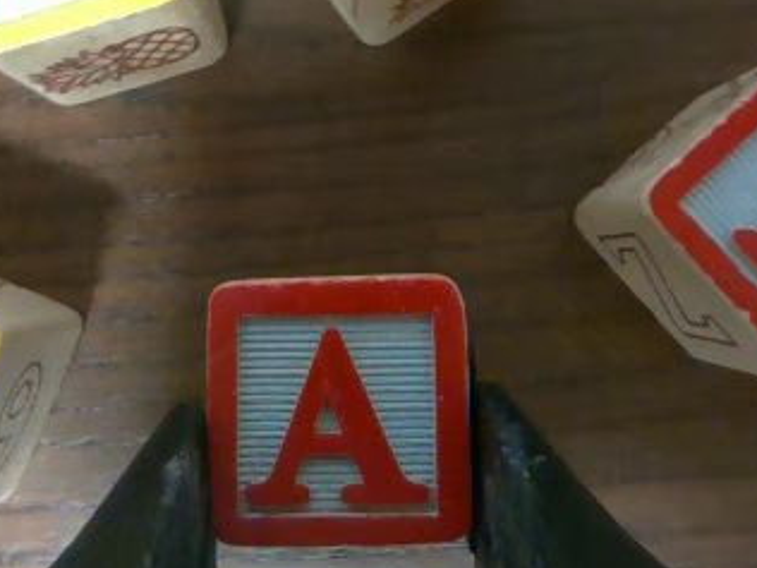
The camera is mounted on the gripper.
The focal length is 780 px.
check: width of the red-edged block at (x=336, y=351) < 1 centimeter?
No.
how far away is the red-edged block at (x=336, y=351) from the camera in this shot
8.9 centimeters.
